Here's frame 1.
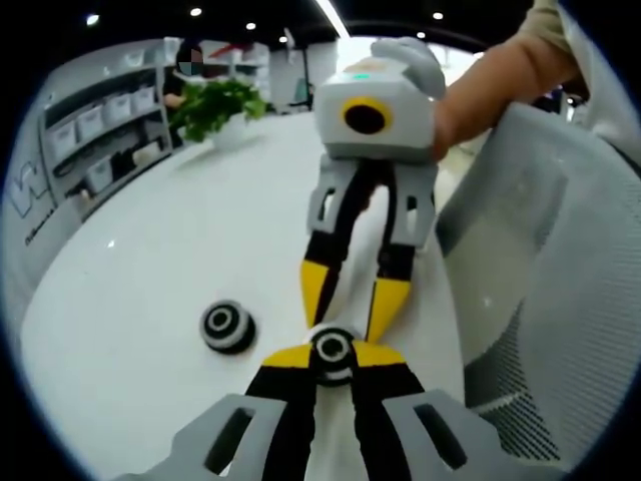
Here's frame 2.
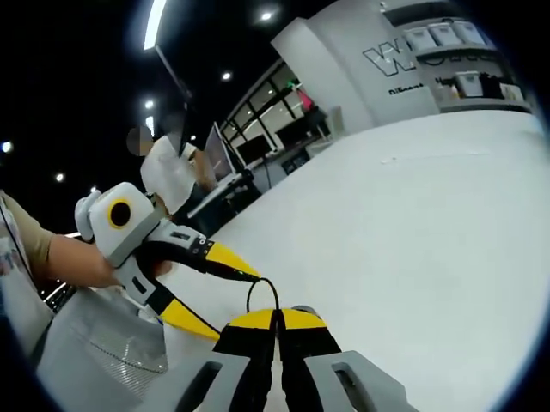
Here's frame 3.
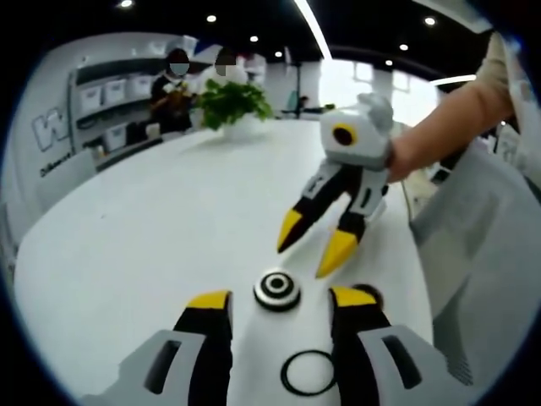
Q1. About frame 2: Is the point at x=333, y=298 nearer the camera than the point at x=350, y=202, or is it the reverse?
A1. The point at x=333, y=298

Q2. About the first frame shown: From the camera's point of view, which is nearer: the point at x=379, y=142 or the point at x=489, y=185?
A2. The point at x=379, y=142

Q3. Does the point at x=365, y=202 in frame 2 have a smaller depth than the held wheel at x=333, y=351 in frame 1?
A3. No

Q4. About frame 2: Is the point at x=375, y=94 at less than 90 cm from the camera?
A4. No

